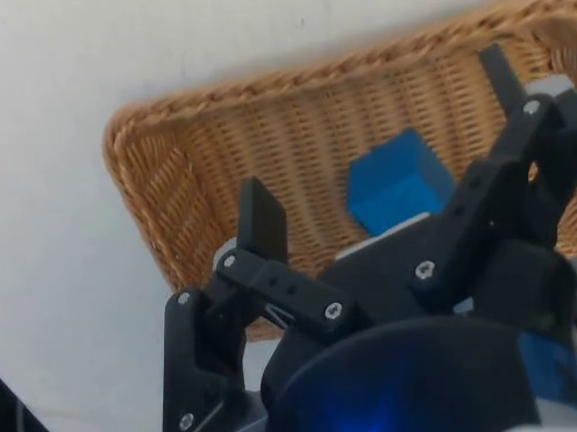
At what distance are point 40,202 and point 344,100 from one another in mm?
244

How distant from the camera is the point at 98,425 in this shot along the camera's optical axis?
686 mm

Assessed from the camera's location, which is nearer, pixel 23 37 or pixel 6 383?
pixel 23 37

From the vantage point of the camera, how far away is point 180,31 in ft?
1.438

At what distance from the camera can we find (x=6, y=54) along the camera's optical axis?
0.460m

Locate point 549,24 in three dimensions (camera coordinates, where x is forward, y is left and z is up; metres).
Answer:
(0.382, -0.139, 0.102)

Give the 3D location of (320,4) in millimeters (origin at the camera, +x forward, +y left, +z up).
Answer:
(420, -19, 125)

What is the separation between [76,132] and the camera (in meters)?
0.490

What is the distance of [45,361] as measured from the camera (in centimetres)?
63.7

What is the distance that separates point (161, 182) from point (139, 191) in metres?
0.022

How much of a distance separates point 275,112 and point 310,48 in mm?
45

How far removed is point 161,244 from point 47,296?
0.182 m

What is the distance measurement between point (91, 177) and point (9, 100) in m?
0.074

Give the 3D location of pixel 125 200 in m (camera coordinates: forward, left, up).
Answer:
(0.440, 0.102, 0.010)

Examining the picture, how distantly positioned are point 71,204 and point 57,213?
0.048ft

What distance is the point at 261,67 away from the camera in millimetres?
447

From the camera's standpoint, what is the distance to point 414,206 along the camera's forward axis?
16.37 inches

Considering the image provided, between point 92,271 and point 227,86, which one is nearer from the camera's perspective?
point 227,86

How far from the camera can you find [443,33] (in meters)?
0.363

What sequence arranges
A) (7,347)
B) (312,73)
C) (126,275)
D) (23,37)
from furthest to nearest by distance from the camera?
(7,347)
(126,275)
(23,37)
(312,73)

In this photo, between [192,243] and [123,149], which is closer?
[123,149]

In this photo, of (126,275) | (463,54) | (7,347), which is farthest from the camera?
(7,347)

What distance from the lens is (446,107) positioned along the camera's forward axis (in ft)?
1.437
